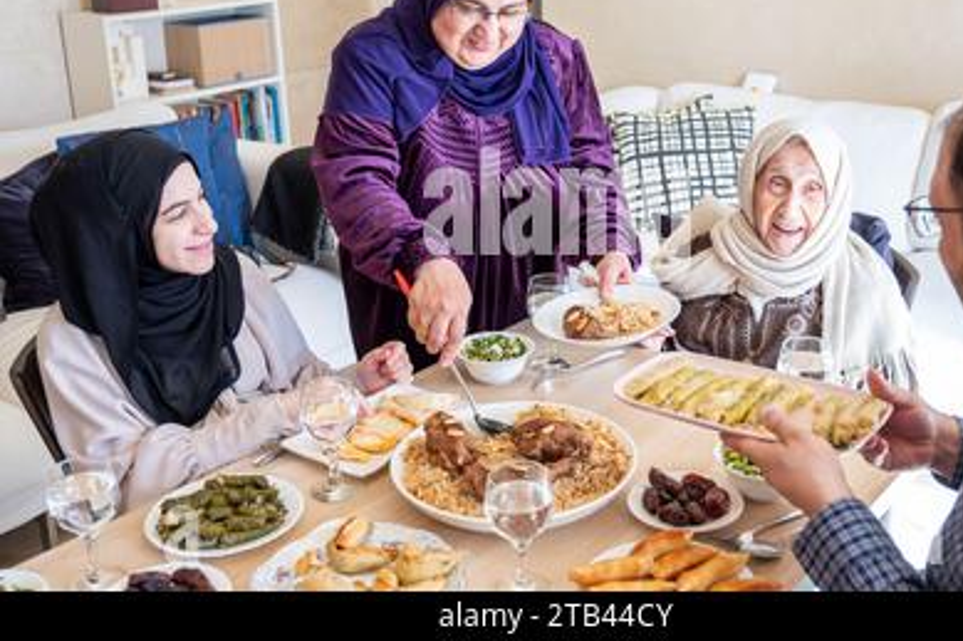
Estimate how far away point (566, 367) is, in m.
1.85
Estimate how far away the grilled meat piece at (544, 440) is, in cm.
146.9
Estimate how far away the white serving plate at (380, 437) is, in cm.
151.7
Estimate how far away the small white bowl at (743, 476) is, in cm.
142.3
